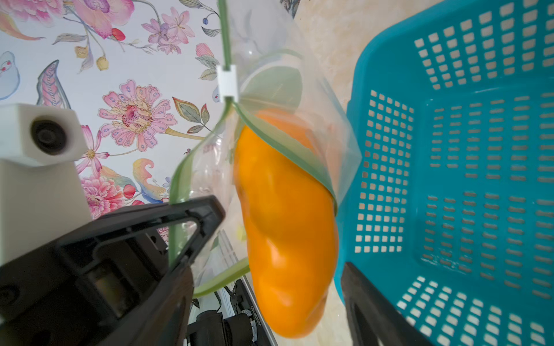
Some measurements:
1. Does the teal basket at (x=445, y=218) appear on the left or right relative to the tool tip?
Pretty sure it's right.
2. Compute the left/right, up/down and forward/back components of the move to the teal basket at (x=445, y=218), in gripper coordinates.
It's 19.1 cm right, 5.6 cm down and 10.6 cm forward in the gripper's frame.
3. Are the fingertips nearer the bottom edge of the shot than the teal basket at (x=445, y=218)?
Yes.
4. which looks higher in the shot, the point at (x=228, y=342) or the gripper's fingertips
In the shot, the gripper's fingertips appear higher than the point at (x=228, y=342).
